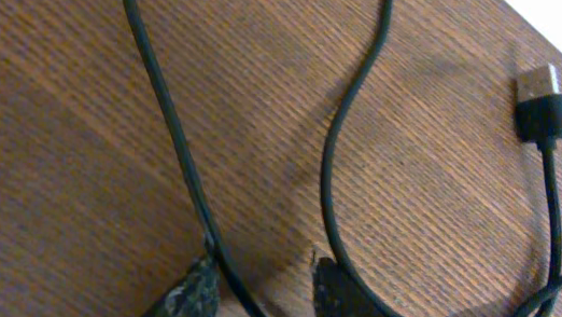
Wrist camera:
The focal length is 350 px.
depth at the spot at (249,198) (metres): 0.109
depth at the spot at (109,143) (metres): 0.100
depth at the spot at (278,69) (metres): 0.119
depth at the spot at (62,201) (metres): 0.095
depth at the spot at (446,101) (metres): 0.137
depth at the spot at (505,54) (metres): 0.150
